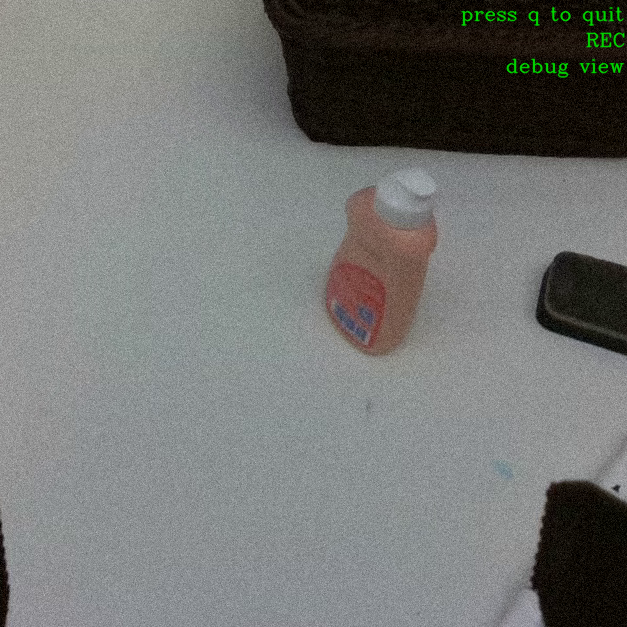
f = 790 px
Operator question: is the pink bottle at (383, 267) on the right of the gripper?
Yes.
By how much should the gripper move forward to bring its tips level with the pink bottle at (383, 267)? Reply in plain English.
It's 242 millimeters.
